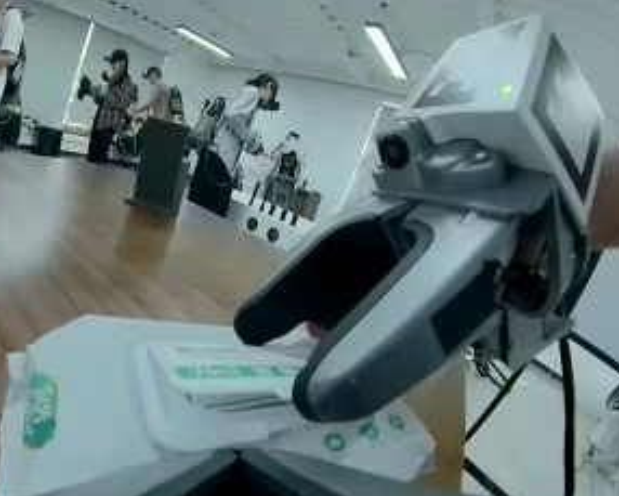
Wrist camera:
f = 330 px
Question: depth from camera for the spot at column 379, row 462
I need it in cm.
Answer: 12.2 centimeters

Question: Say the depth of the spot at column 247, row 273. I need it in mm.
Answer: 431 millimeters

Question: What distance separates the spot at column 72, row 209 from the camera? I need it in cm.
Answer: 38.4 centimeters

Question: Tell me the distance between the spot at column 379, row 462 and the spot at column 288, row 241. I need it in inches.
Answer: 83.4 inches

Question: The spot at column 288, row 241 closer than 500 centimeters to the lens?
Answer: yes

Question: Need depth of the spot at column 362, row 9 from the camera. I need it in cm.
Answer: 318.4 centimeters

